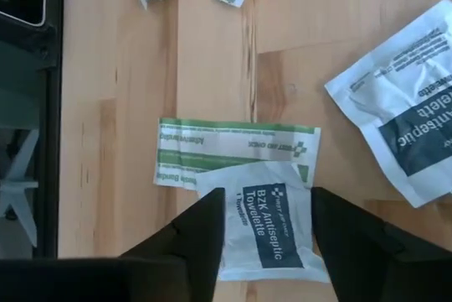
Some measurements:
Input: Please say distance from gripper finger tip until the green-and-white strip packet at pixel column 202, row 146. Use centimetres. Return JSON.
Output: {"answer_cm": 4.2}
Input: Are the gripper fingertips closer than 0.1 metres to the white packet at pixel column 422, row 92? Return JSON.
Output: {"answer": true}
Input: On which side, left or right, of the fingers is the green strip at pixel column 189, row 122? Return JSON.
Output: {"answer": "left"}
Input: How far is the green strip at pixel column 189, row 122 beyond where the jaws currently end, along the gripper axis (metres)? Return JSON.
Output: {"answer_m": 0.034}
